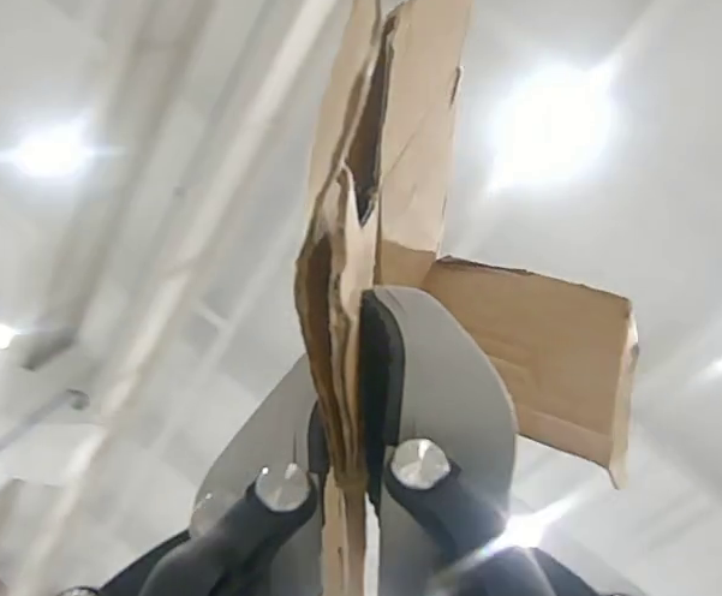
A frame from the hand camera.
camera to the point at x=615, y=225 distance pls In camera coordinates, the point at x=615, y=225 has a depth of 3.30m.
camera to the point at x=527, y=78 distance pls In camera coordinates, the point at x=527, y=78 has a depth of 3.17m.
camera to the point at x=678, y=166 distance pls In camera coordinates, the point at x=678, y=166 has a depth of 3.11m.
